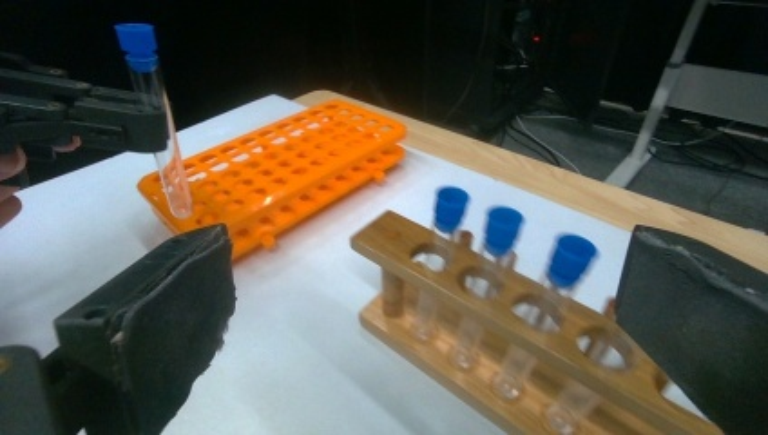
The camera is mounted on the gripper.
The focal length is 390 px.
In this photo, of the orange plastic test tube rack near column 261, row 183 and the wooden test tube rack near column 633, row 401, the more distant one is the orange plastic test tube rack.
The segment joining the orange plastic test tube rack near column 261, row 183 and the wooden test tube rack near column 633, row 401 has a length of 11.6in.
